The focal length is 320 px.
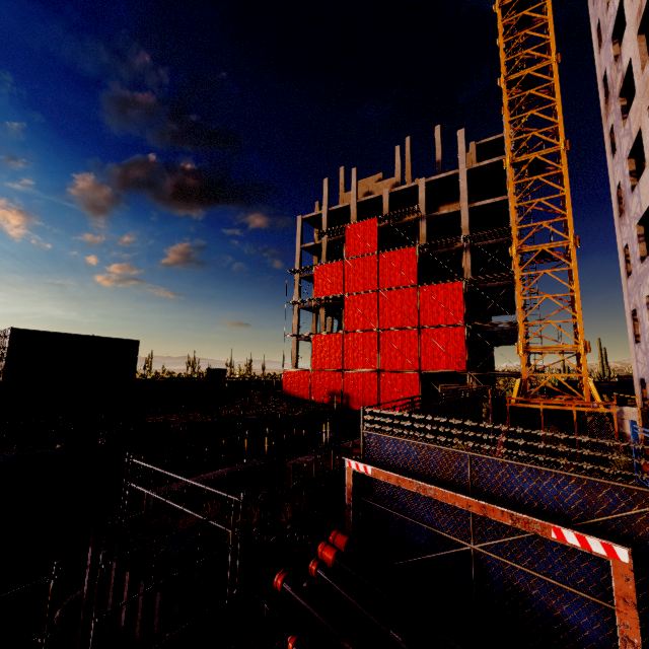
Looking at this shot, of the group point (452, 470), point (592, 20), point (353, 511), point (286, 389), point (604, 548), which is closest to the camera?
point (604, 548)

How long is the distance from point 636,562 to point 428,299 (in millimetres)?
27940

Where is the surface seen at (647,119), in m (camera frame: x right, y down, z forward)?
(14.95, -9.50, 15.02)

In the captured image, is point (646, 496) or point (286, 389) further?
point (286, 389)

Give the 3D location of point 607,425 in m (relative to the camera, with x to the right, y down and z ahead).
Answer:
(11.45, 4.08, 13.11)

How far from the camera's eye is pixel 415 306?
1195 inches

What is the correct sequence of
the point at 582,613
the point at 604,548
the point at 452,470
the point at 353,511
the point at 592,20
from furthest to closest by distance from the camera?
1. the point at 592,20
2. the point at 353,511
3. the point at 452,470
4. the point at 582,613
5. the point at 604,548

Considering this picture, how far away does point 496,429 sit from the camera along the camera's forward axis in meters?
15.2

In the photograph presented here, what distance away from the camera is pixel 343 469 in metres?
9.98

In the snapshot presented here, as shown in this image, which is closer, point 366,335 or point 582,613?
point 582,613

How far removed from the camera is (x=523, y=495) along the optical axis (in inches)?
149

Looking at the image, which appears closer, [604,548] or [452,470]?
[604,548]

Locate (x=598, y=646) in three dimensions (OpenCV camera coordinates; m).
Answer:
(2.66, 3.12, 3.15)

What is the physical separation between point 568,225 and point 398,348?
17.3 metres

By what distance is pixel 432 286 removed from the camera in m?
29.8

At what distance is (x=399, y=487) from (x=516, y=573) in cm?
176

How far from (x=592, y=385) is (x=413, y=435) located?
1368cm

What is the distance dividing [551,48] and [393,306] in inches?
787

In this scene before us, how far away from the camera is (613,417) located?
1306 cm

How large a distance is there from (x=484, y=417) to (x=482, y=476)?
18510mm

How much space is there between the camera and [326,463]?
12.2 m

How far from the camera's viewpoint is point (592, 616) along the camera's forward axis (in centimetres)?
319

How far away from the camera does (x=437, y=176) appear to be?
109 ft
